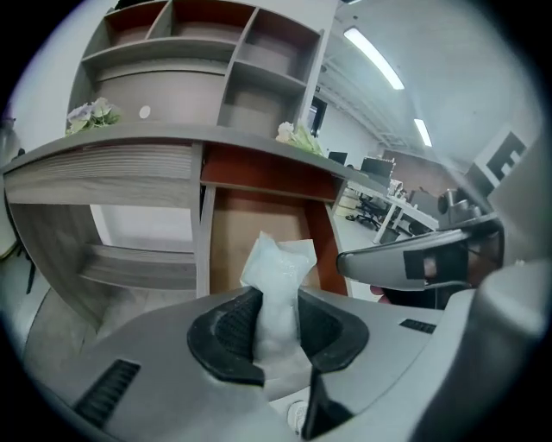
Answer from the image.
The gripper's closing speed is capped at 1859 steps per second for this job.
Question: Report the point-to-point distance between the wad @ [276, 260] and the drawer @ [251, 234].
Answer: 9.4 cm

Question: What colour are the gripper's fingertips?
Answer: The gripper's fingertips are black.

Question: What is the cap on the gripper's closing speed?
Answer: The gripper's closing speed is capped at 1859 steps per second.

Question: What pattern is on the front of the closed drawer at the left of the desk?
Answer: A streaky wood grain

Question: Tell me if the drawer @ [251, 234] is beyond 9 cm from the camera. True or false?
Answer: true

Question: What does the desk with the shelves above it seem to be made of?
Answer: It seems to be made of wood or a wood-effect board.

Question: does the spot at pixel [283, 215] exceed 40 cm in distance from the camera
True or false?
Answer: false

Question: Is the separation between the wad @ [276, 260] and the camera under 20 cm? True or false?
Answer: true

